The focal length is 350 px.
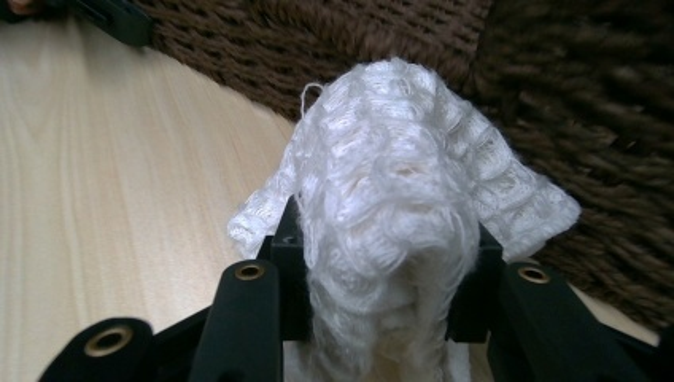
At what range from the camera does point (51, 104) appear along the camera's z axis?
20.6cm

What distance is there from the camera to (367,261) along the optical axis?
0.207ft

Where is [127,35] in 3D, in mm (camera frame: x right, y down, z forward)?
(-125, -93, 205)

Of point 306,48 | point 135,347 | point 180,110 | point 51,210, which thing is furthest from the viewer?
point 180,110

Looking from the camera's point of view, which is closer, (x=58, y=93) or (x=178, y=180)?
(x=178, y=180)

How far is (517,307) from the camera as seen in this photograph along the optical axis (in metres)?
0.060

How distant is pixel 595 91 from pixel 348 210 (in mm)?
60

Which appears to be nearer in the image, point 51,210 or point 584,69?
point 584,69

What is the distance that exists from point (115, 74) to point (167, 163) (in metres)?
0.093

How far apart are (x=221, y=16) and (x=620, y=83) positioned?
0.479ft

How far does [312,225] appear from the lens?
74 millimetres

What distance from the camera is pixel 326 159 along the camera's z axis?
7.7 centimetres

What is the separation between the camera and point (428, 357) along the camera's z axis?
0.079 meters

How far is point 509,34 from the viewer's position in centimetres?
7.5

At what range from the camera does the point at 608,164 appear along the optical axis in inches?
3.40

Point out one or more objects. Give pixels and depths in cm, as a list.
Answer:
- white knitted cloth (398, 198): 6.4 cm

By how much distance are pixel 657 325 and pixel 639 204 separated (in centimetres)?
5.4

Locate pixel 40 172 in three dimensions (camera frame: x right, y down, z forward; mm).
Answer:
(-153, -9, 177)
